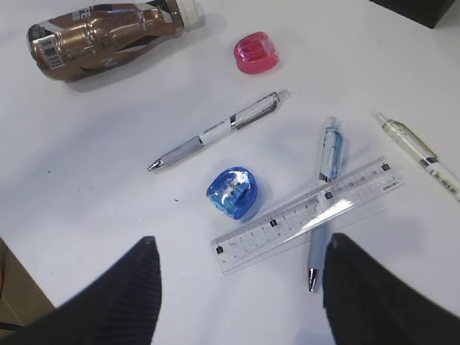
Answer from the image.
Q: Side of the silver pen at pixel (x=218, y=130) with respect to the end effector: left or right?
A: Left, I think.
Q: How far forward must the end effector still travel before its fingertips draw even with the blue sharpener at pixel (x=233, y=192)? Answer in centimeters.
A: The blue sharpener at pixel (x=233, y=192): 17.0 centimetres.
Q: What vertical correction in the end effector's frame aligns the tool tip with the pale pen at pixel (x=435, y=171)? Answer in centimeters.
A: The gripper's vertical error to the pale pen at pixel (x=435, y=171), expressed in its own frame, is 5.3 centimetres down.
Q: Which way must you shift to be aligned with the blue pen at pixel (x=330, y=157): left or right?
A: For the blue pen at pixel (x=330, y=157), it's right.
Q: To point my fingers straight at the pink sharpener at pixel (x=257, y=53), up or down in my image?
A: I'd say up.
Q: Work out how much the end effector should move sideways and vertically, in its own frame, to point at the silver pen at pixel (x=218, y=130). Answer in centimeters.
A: The alignment correction needed for the silver pen at pixel (x=218, y=130) in the tool frame is 1.5 centimetres to the left and 3.7 centimetres down.
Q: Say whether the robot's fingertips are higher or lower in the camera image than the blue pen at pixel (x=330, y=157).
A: In the camera image, the robot's fingertips appear lower than the blue pen at pixel (x=330, y=157).
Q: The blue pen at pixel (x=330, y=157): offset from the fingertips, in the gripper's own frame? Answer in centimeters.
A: The TCP reaches the blue pen at pixel (x=330, y=157) after a tool-frame translation of 8.1 centimetres to the right, 5.0 centimetres down and 18.8 centimetres forward.
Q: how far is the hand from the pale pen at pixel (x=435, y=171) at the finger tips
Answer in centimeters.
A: 23.6 centimetres.
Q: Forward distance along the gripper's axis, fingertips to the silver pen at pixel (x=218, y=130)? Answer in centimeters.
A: About 22.6 centimetres.
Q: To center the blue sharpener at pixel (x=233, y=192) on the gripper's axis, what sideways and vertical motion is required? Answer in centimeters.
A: It's 0.2 centimetres to the left and 7.3 centimetres down.
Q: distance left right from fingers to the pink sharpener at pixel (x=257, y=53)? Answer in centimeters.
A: About 2.3 centimetres to the right, I think.
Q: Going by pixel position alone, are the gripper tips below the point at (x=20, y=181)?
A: Yes.
